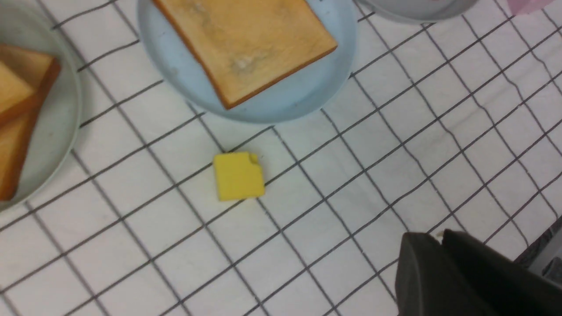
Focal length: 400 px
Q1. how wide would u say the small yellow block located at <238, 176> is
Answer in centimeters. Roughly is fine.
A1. Just about 4 cm.

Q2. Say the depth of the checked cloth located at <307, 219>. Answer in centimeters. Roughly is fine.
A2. 34 cm.

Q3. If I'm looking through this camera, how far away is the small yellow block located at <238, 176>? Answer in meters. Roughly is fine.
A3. I'd say 0.29 m.

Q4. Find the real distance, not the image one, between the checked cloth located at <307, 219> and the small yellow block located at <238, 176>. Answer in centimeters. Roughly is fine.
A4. approx 8 cm

